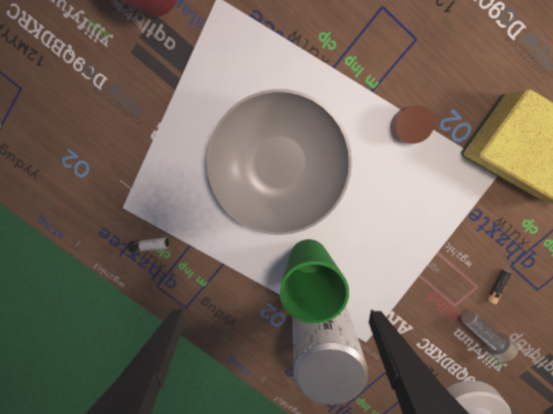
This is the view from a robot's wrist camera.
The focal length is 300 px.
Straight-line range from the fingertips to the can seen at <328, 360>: 18.5 cm.
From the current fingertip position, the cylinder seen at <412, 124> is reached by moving 14.6 cm to the right, 4.9 cm up and 22.3 cm forward.
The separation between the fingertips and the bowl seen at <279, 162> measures 23.6 cm.
